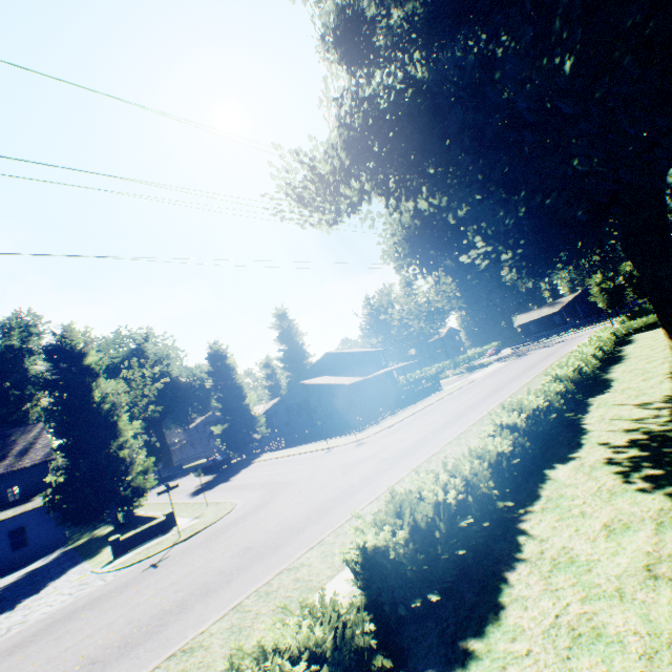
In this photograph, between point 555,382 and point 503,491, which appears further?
point 555,382

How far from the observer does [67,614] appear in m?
11.2

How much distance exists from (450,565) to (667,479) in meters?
4.90

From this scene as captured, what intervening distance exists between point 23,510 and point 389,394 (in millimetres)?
41877

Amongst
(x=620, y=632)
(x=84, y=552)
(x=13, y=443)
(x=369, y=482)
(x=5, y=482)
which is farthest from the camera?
(x=13, y=443)

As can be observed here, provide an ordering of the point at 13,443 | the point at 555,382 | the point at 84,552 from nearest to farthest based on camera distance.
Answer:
the point at 555,382 → the point at 84,552 → the point at 13,443

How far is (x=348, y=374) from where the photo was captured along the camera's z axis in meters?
48.8

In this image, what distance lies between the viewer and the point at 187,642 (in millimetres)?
7039

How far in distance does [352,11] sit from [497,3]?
3.52 metres

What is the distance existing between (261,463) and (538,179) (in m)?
30.9

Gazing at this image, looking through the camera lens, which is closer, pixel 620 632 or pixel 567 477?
pixel 620 632

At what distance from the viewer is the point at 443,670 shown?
448 centimetres

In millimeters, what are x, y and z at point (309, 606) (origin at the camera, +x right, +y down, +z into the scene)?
(-417, 4212, 5234)

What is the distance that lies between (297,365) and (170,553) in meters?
56.0

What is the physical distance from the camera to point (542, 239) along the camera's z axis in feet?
32.5

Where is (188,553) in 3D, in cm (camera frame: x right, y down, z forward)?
(-574, 848, 1308)

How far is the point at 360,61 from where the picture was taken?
958 centimetres

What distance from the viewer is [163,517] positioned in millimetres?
17891

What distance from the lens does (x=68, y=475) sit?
23.7 meters

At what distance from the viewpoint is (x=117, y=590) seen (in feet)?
38.8

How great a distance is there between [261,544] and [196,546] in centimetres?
418

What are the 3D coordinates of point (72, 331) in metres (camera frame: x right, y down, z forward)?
(-21.15, -0.38, 27.02)
